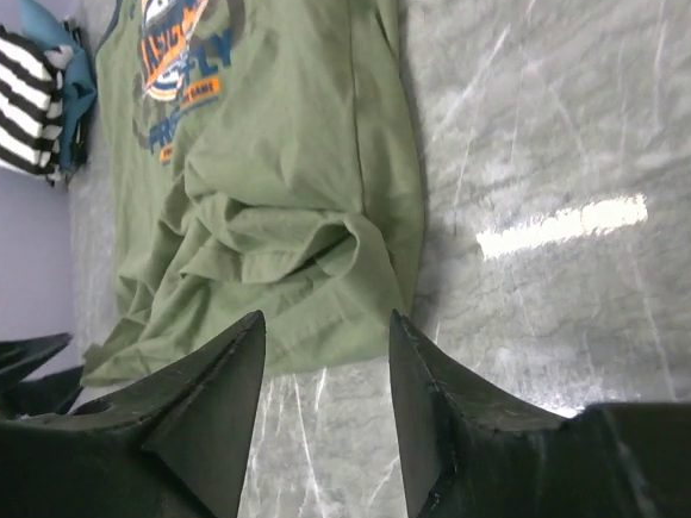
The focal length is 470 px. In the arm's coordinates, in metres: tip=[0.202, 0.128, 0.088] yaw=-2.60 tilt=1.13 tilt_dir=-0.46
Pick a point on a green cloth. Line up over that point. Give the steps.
Green cloth: pixel (267, 185)
Going straight down, the gripper lands at: (477, 307)
Offset right in the picture ≈ -0.102 m
Offset up in the picture ≈ 0.061 m
Picture right, in the arm's axes = (cos(yaw), sin(yaw)) = (cos(-2.60), sin(-2.60)) = (-0.857, -0.516)
Picture up, in the arm's axes = (-sin(yaw), cos(yaw)) = (0.516, -0.857)
Move = offset right * picture right + offset up * picture up = -0.102 * (-0.857, -0.516) + 0.061 * (0.516, -0.857) = (0.119, 0.000) m
New position = tip + move = (0.202, 0.128) + (0.119, 0.000) = (0.321, 0.128) m
Distance to move = sqrt(0.119^2 + 0.000^2) = 0.119 m
Lined up before moving (within 0.02 m)? 0.119 >= 0.02, so no
